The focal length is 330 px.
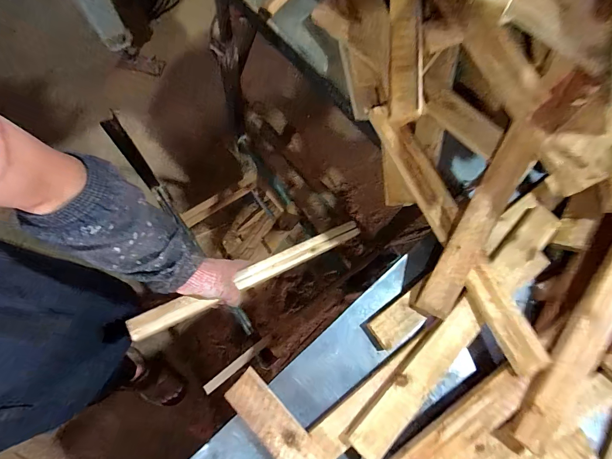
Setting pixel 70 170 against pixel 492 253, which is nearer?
pixel 70 170

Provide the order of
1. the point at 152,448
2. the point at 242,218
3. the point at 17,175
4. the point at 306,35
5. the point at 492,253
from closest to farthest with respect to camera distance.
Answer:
1. the point at 17,175
2. the point at 492,253
3. the point at 306,35
4. the point at 152,448
5. the point at 242,218

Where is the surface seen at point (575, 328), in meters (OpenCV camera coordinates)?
(0.397, 0.146, 0.479)

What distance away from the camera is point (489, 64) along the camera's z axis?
51.2 cm

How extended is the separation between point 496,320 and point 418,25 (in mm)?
497

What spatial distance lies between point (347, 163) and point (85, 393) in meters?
1.125

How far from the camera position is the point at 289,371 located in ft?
1.618

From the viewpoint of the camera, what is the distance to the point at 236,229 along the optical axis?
124.7 cm

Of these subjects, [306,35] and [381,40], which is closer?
[381,40]

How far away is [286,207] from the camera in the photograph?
32.52 inches

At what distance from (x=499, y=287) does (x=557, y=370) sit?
13.3cm

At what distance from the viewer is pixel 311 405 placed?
473 mm

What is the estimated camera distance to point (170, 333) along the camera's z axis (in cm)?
110.5

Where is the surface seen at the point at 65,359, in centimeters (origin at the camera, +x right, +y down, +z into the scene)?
(-43.5, 23.5, 58.9)

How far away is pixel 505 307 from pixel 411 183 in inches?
9.66

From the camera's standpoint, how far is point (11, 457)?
0.981m

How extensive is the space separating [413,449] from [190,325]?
2.874 ft

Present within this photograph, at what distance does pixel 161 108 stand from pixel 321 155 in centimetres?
72.0

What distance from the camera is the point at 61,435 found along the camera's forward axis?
40.07 inches

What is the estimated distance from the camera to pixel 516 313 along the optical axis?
0.494 metres

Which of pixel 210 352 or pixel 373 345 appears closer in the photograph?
pixel 373 345

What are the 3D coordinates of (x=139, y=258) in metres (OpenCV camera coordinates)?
(-0.231, 0.040, 0.450)

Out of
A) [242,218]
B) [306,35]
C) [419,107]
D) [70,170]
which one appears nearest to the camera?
[70,170]
